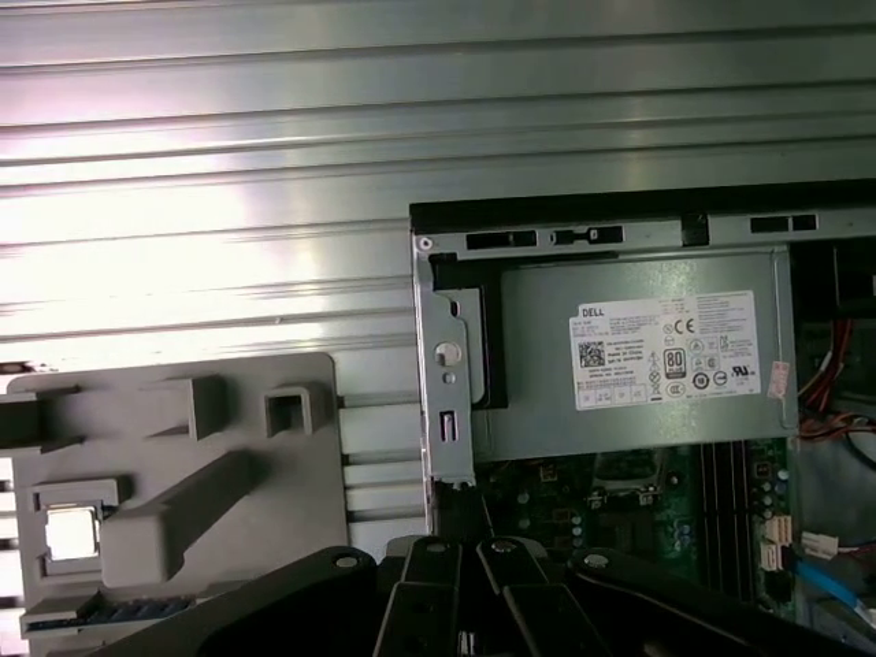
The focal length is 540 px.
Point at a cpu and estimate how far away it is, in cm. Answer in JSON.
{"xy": [73, 531], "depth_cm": 34.7}
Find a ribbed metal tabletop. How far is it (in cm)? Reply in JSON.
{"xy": [207, 164], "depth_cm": 36.7}
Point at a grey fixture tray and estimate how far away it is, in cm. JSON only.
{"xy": [179, 453], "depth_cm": 36.2}
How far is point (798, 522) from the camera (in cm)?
37.9
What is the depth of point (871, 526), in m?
0.386
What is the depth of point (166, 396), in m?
0.361
